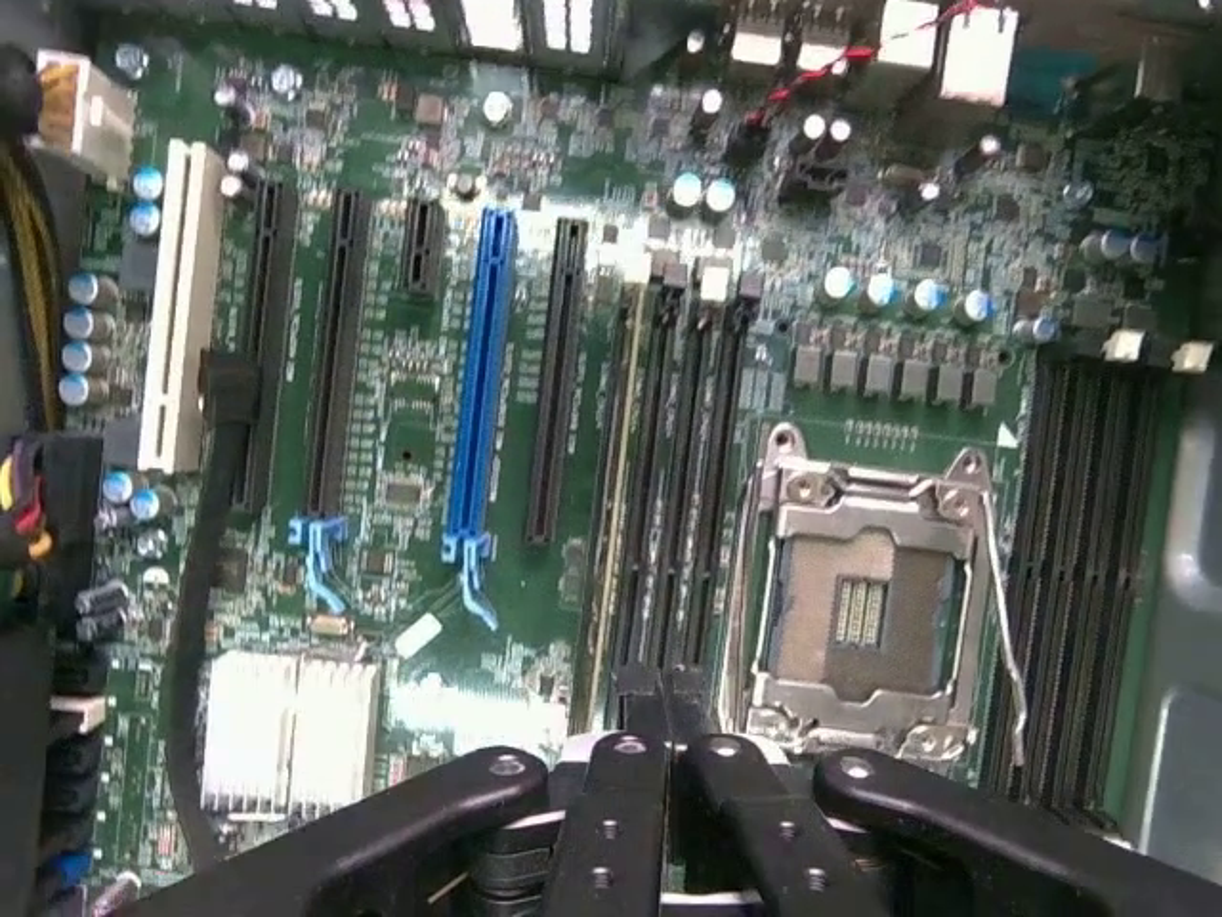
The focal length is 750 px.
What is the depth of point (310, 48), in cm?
20.9
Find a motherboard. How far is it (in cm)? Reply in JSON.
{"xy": [411, 556], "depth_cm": 21.6}
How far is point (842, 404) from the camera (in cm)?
22.0
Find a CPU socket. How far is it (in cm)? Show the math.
Location: (863, 610)
Endpoints: (767, 586), (987, 611)
Span in the image = √((987 - 767)² + (611 - 586)²) = 221 px
True span ≈ 6.7 cm
Distance = focal length · true span / span in the image = 750 · 6.7 / 221 = 22.7 cm
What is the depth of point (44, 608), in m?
0.193
